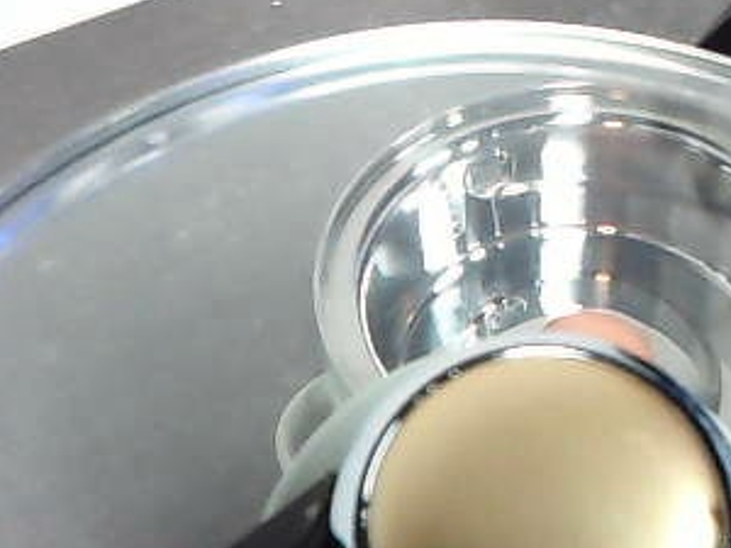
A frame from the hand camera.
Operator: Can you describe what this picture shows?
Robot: A close view of a shiny metal bowl with something reddish-orange in it, with a rounded tan object with a shiny rim in front and a curved clear edge over a grey surface.
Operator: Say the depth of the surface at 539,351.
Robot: 11.6 centimeters
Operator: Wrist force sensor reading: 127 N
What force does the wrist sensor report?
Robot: 127 N
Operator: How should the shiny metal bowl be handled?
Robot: Grip its rim and keep it level
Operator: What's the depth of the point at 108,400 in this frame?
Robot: 63.7 centimeters
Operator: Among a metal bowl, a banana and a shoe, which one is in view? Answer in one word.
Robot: Bowl
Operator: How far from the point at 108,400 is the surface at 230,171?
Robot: 17.9 centimeters
